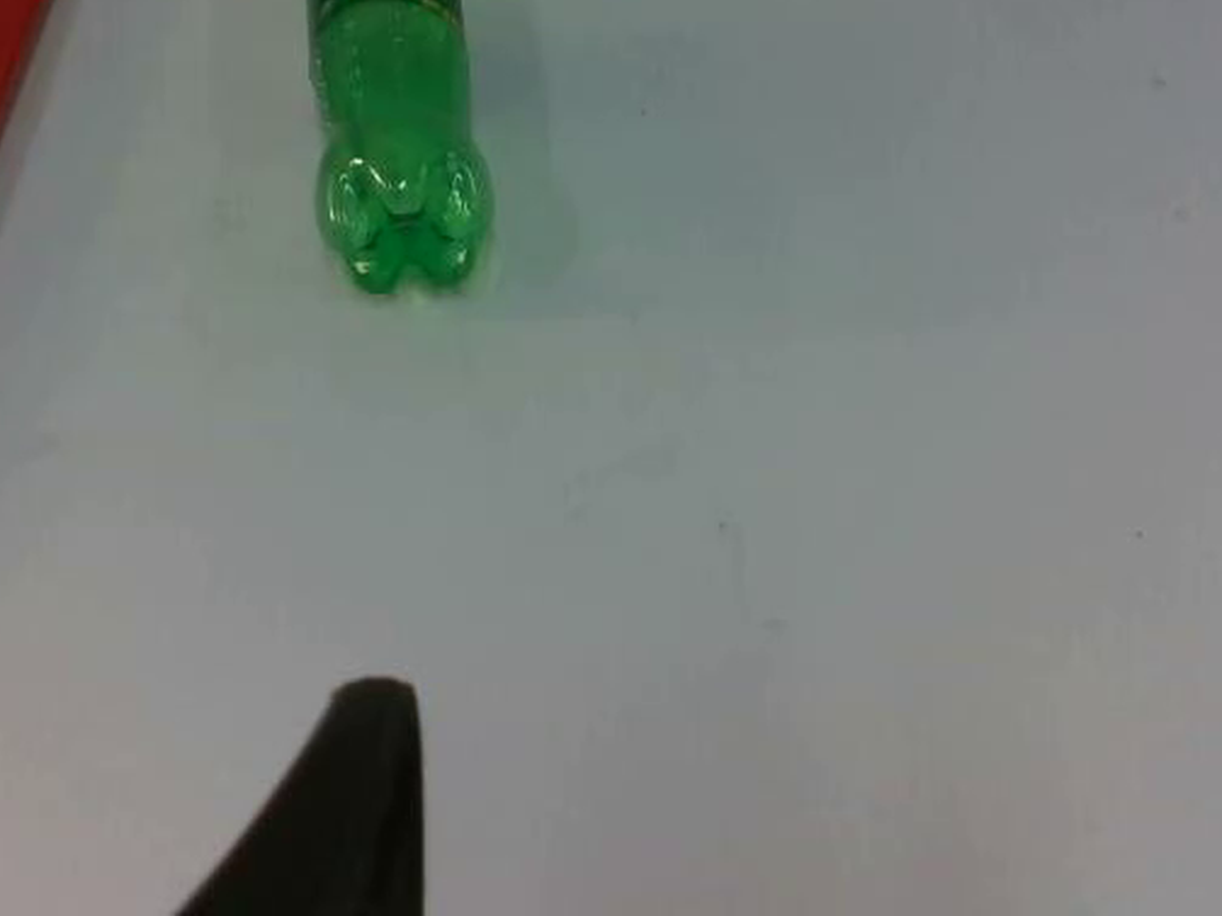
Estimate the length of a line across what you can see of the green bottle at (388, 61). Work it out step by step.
Physical span ≈ 5.7 cm
Opposite edges: (311, 66), (464, 58)
Span in pixels = sqrt((464 - 311)^2 + (66 - 58)^2) = 153 px
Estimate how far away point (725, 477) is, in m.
0.469
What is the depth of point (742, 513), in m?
0.460
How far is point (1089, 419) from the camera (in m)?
0.479
